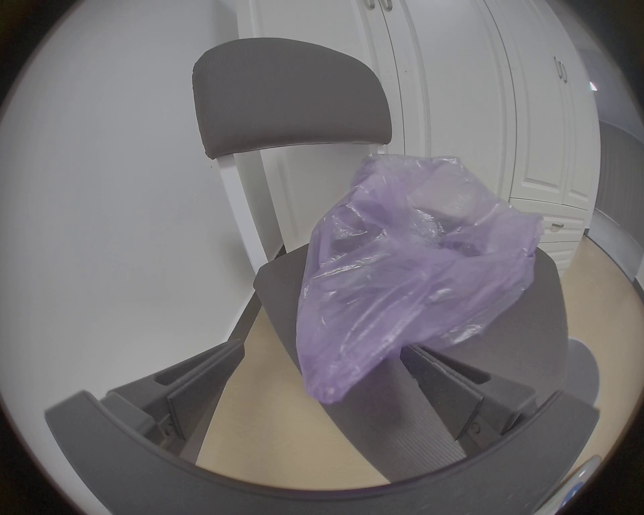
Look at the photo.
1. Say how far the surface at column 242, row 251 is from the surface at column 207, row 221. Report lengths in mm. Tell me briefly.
Around 214mm, point to point.
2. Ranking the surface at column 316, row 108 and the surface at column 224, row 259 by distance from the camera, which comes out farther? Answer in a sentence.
I think the surface at column 224, row 259.
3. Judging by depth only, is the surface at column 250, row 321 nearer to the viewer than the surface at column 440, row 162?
No
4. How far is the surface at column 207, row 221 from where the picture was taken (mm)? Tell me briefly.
Somewhere near 490mm.
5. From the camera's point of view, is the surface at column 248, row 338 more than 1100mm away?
No
